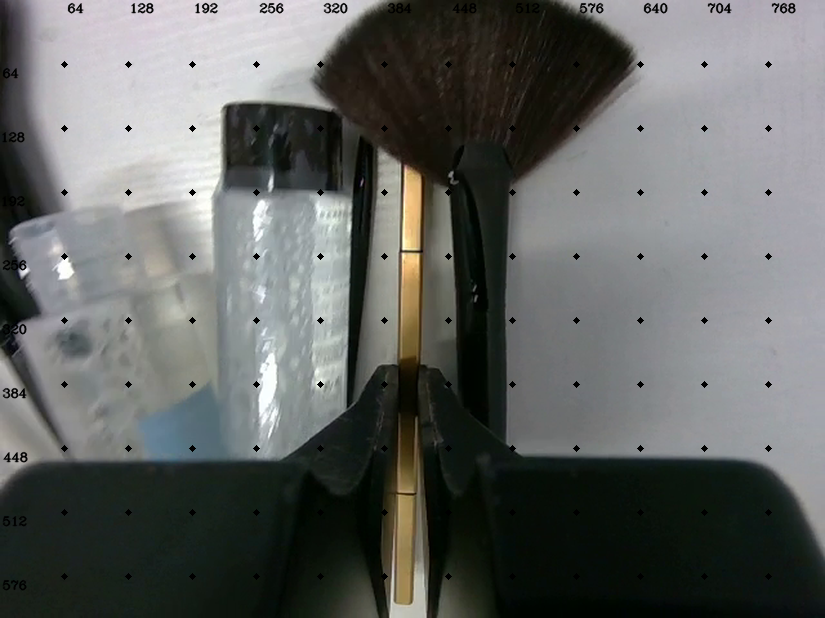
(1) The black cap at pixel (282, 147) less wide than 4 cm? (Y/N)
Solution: Y
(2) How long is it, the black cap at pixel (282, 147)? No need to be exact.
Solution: Around 3 cm
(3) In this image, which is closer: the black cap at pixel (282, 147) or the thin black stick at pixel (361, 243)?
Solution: The black cap
